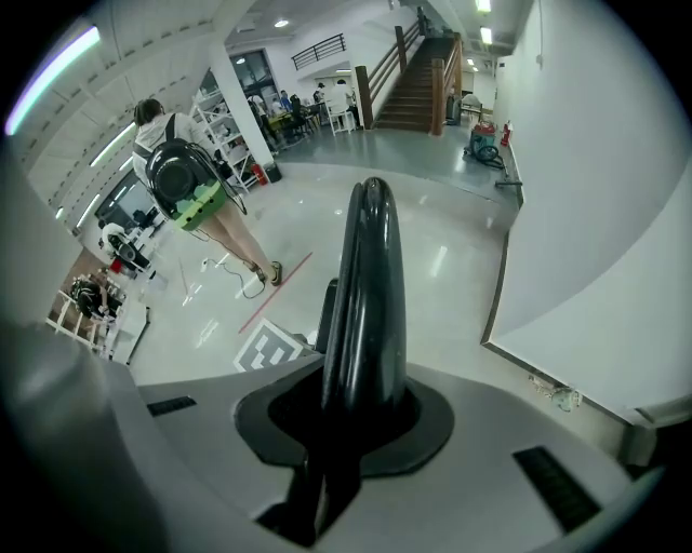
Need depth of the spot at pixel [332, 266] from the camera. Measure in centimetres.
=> Around 130.6cm.
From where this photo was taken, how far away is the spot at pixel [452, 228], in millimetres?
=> The camera is 1284mm from the spot at pixel [452, 228].
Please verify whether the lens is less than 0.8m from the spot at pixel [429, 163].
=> no
